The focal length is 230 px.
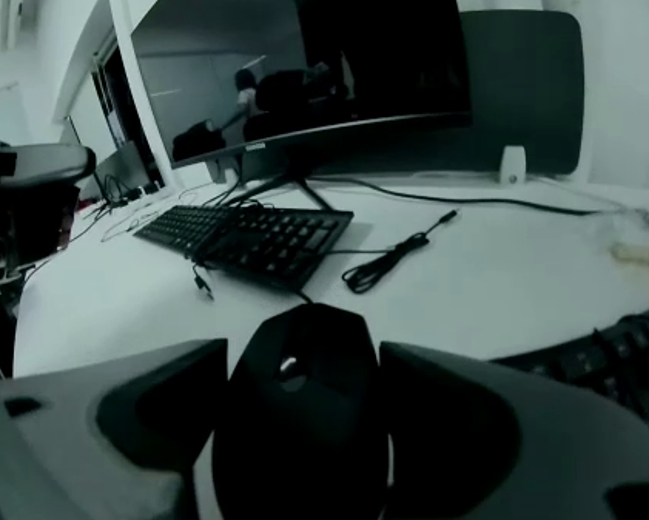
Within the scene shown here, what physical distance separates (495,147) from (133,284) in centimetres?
57.7

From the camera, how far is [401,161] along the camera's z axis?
37.4 centimetres

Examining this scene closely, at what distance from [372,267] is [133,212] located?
84.0cm

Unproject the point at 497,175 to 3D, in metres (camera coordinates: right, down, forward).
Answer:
(0.281, -0.128, 0.317)

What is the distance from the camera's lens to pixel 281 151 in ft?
1.487

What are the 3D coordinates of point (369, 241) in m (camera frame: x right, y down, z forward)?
(0.050, -0.020, 0.258)

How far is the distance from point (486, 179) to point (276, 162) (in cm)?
40.9

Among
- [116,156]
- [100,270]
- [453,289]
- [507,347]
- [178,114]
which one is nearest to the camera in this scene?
[507,347]

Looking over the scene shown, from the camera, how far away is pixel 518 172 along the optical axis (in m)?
0.288

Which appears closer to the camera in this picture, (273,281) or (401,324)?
(401,324)

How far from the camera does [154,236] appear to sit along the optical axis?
14.01 inches

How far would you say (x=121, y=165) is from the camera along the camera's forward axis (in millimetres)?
783

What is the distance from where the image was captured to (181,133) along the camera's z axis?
1.338 feet

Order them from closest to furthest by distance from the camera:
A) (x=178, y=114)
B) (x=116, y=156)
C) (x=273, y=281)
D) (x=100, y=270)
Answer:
(x=273, y=281)
(x=100, y=270)
(x=178, y=114)
(x=116, y=156)

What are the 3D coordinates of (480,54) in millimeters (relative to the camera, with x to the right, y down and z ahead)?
(221, -271, 217)

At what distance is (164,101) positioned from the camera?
370mm

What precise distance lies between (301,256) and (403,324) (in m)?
0.107

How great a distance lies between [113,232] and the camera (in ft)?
1.674

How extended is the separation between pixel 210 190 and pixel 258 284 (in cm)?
50.3

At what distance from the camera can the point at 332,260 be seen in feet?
0.800

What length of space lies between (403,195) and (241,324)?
0.269 m
